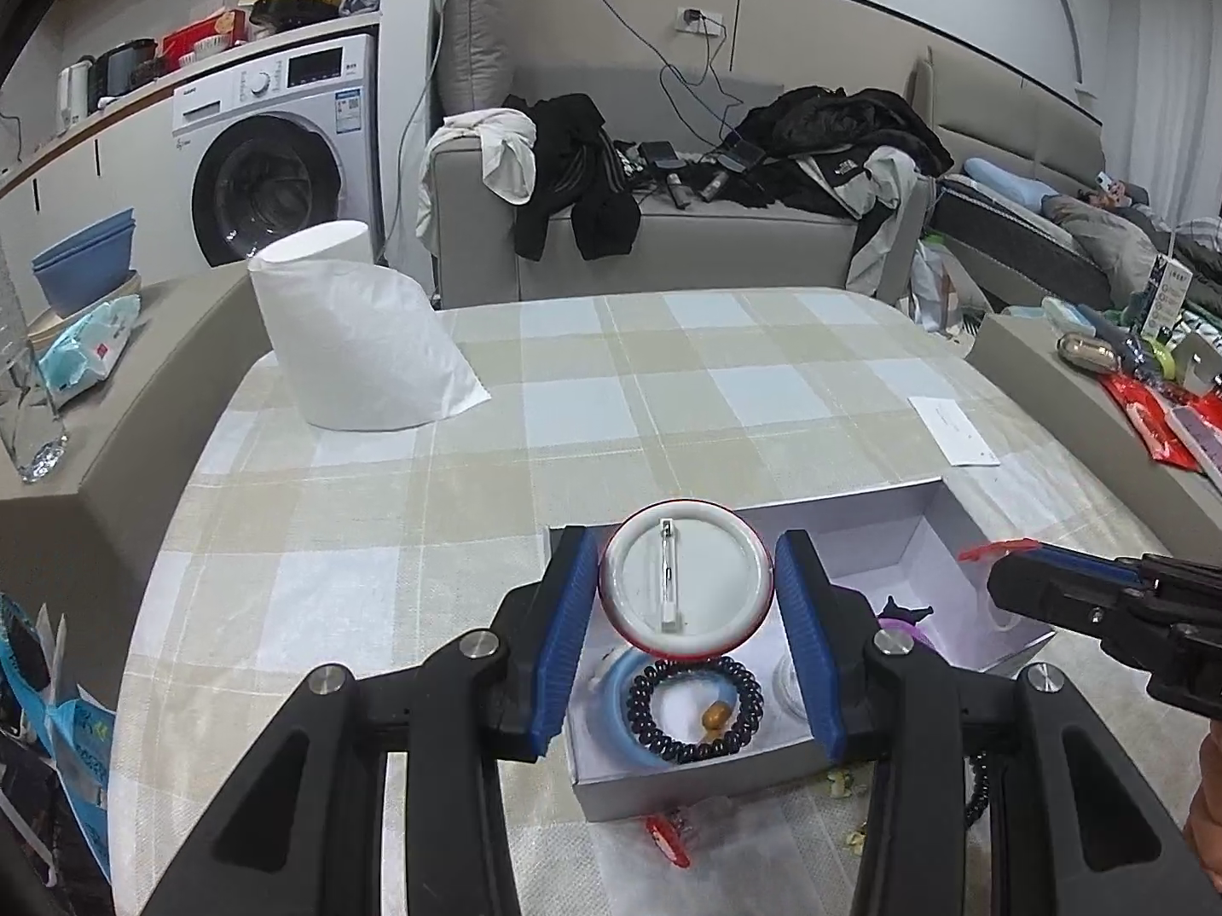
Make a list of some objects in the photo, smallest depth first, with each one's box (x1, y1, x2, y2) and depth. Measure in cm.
- black bead bracelet: [625, 656, 763, 764]; 16.8 cm
- white cardboard box: [566, 480, 1052, 821]; 24.8 cm
- white paper roll: [249, 221, 489, 431]; 28.6 cm
- white paper card: [909, 397, 999, 466]; 36.4 cm
- black jacket: [513, 94, 640, 261]; 115.6 cm
- gray sofa: [431, 67, 932, 308]; 120.7 cm
- black jacket: [736, 86, 953, 177]; 130.0 cm

